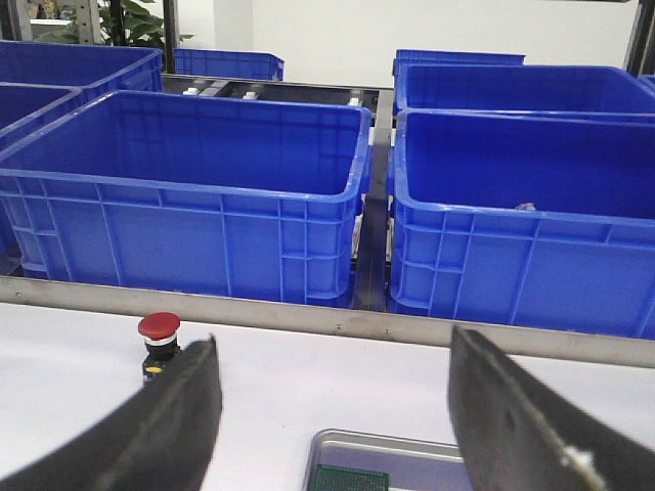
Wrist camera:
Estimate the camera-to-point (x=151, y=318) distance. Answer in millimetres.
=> 485
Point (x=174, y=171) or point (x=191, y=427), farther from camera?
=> point (x=174, y=171)
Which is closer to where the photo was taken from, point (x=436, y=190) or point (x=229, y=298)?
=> point (x=229, y=298)
